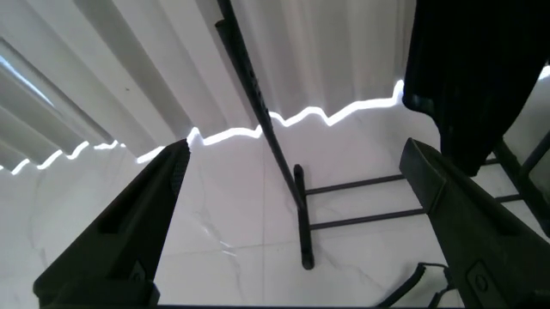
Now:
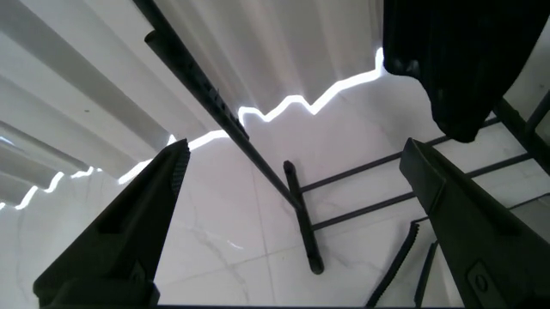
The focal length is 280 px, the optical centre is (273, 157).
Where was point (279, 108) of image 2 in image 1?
[299, 116]
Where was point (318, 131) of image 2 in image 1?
[330, 144]
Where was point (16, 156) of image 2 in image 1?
[53, 119]
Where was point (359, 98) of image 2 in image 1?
[373, 121]
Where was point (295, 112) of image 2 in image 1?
[312, 122]
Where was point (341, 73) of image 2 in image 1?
[360, 94]
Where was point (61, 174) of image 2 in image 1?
[86, 143]
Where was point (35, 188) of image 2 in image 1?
[60, 152]
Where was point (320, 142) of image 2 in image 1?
[331, 154]
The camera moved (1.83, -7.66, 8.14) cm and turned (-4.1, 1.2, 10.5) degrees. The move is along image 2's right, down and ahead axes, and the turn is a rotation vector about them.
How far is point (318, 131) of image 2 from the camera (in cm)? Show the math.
Match in image 1: (330, 144)
Lens distortion: small
Corrected for the turn = (330, 144) rotated by (4.1, -1.2, -10.5) degrees = (319, 114)
Parallax in y = 114 - 131 = -17 px
Pixels from centre = 114 - 157 = -43 px
Depth = (focal length · move down - pixels from centre · move ahead) / parallax = (280 · (-7.66) - (-43) · 8.14) / (-17) = (-2144.8 - (-350.02)) / (-17) = -1794.78 / (-17) = 105.6 cm
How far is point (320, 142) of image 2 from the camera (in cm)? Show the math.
Match in image 1: (331, 154)
Lens distortion: small
Corrected for the turn = (331, 154) rotated by (4.1, -1.2, -10.5) degrees = (322, 124)
Parallax in y = 124 - 142 = -18 px
Pixels from centre = 124 - 157 = -33 px
Depth = (focal length · move down - pixels from centre · move ahead) / parallax = (280 · (-7.66) - (-33) · 8.14) / (-18) = (-2144.8 - (-268.62)) / (-18) = -1876.18 / (-18) = 104.2 cm
